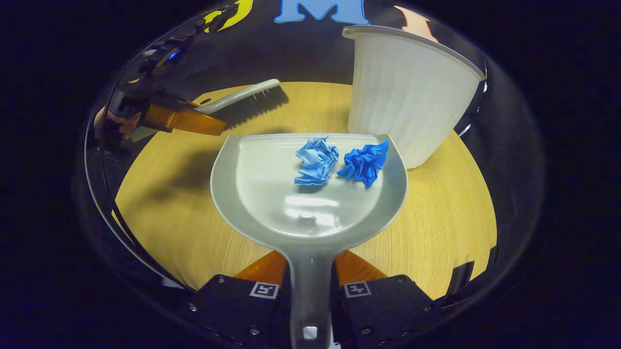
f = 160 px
Question: What's the z-distance of the spot at (187, 148) from the camera? Report lengths in inches. Return JSON.
Answer: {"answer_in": 11.7}

Question: Is the spot at (313, 169) nearer the camera than the spot at (238, 78), or is it the reverse? Return JSON.
Answer: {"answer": "spot at (313, 169)"}

Question: Between the spot at (436, 153) and the spot at (426, 212), which is at greater depth? Return JSON.
Answer: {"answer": "spot at (436, 153)"}

Question: From where this photo was taken, how far away is the spot at (299, 175)? Report lengths in inches. Return JSON.
Answer: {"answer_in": 6.9}

Question: the depth at the spot at (240, 278)? Report lengths in inches. Return JSON.
Answer: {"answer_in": 2.9}

Question: The spot at (436, 153) from the spot at (313, 169), distance? Report lengths in inches. Return JSON.
Answer: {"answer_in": 12.7}

